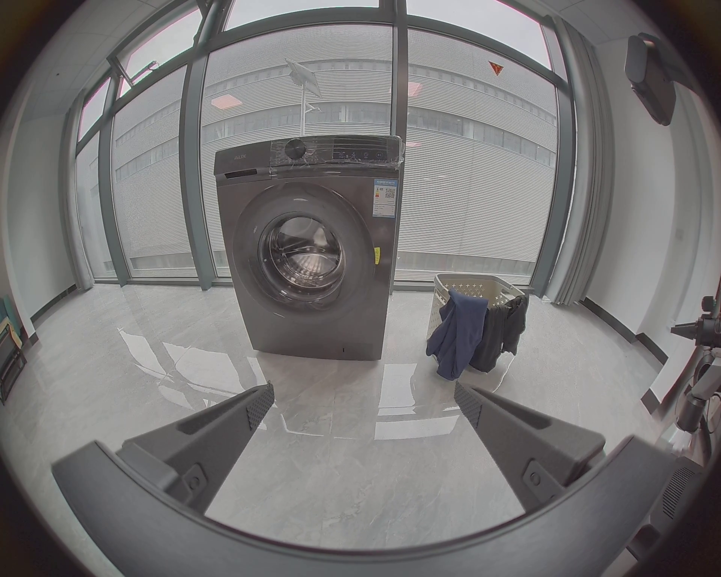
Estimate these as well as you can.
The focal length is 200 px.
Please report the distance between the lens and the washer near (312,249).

24.5 inches

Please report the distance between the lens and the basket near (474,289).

34.7 inches

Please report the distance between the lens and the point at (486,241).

53.6 inches

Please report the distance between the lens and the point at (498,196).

47.2 inches

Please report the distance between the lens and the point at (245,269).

23.6 inches

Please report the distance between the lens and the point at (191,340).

32.8 inches

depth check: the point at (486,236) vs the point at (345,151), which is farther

the point at (486,236)

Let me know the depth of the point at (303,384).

27.4 inches

